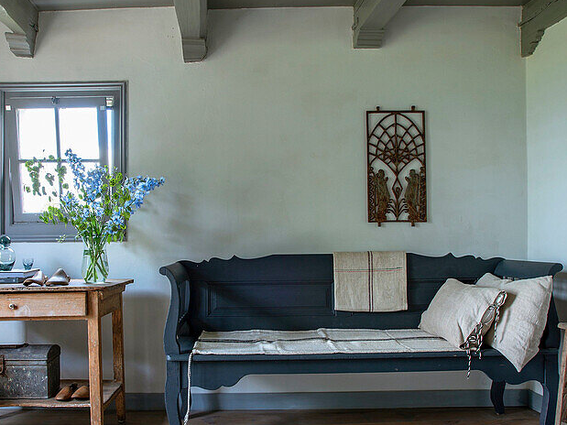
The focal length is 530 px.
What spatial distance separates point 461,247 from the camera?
371cm

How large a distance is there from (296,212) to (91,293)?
1.49 metres

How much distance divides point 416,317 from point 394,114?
1.34 metres

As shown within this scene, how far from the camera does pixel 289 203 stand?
358 cm

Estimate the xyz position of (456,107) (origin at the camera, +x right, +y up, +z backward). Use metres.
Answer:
(1.13, 0.69, -3.78)

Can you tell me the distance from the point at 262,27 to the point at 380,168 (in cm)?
123

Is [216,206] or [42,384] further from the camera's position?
[216,206]

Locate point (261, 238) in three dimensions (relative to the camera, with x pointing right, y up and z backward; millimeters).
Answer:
(-156, -176, -3535)

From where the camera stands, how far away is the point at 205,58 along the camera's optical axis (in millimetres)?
3566

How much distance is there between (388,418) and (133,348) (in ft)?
5.48

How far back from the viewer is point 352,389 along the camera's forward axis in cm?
353

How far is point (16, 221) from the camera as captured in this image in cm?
336

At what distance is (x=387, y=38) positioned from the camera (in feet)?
12.3

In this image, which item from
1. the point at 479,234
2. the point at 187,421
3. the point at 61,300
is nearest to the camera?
the point at 61,300

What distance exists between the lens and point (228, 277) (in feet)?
10.9

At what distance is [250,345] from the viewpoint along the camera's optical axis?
2820 millimetres

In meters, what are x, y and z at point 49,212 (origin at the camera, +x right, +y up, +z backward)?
(-1.43, 0.00, -3.11)

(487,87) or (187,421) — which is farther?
(487,87)

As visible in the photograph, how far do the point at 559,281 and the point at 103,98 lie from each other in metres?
3.08

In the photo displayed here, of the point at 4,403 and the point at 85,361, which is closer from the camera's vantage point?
the point at 4,403

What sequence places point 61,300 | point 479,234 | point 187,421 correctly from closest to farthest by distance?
point 61,300 < point 187,421 < point 479,234

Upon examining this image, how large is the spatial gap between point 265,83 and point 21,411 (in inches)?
106

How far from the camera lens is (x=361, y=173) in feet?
12.0
